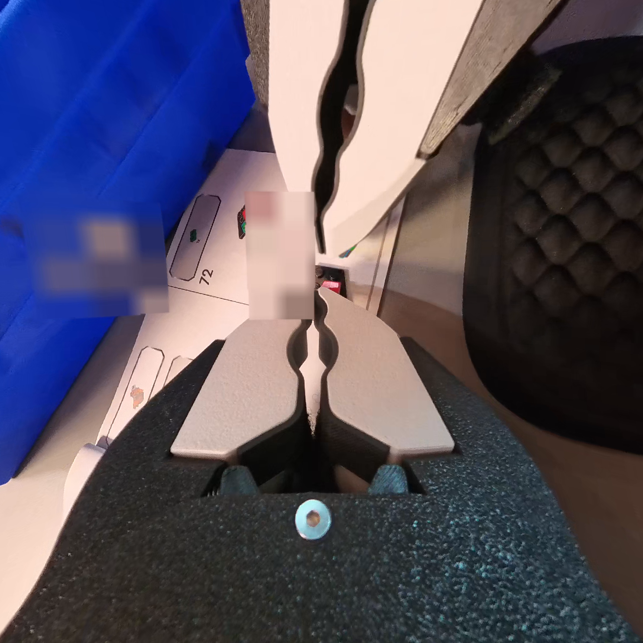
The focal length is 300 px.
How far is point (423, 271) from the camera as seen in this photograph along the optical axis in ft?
0.492

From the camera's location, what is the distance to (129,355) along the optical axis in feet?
0.551

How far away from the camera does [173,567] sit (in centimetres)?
4.5

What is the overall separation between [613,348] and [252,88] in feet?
0.756

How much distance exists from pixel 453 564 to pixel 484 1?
109 millimetres

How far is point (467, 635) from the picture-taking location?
0.041 meters

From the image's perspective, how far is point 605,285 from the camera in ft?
0.390

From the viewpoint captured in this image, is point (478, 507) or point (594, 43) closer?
point (478, 507)

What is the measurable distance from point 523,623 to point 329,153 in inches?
4.75

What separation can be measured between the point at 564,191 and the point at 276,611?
16.7 centimetres

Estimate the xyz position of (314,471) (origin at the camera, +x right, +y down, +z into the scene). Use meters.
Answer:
(-0.004, 0.069, 0.140)

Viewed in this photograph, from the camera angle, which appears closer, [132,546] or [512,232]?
[132,546]

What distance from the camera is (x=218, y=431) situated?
0.225 feet

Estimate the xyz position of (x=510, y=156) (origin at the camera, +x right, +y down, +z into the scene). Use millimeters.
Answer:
(85, -76, 136)

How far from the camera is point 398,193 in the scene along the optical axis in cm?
9.7

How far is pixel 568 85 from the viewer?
0.136 m

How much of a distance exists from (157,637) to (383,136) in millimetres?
115

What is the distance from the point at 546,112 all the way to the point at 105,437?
0.268 metres

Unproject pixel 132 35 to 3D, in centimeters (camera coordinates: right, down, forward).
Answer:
(-7.0, -10.6, 10.4)

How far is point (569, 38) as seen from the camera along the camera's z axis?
0.521 feet
